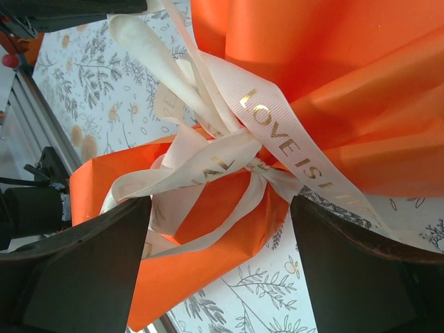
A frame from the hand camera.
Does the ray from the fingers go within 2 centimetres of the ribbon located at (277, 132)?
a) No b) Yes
a

